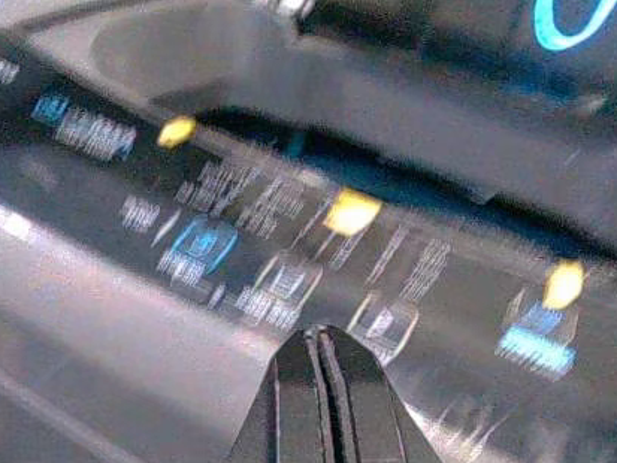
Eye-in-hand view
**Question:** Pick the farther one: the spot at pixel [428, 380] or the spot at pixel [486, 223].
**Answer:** spot at pixel [486, 223]

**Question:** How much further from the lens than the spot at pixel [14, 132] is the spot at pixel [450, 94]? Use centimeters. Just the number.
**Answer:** 24.6

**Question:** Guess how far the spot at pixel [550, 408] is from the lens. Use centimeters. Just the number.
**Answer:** 15.4

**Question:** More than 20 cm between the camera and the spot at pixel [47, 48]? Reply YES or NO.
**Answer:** YES.

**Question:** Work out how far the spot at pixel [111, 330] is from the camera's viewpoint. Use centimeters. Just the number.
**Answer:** 16.5

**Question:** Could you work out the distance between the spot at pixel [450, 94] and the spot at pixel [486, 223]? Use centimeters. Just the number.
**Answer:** 10.2

